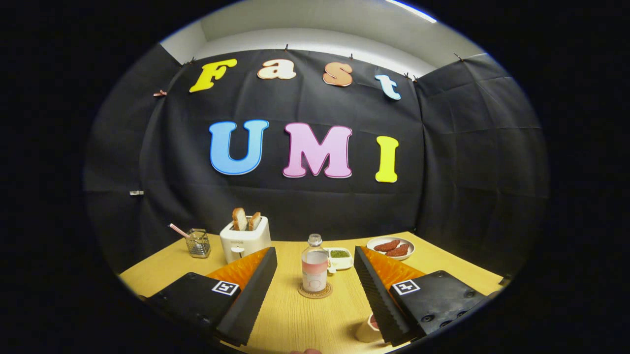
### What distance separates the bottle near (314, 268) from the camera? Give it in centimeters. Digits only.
30.4

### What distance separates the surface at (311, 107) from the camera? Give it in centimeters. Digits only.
77.2

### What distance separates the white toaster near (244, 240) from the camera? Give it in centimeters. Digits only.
37.4

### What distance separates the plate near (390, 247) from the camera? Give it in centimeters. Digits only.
56.4

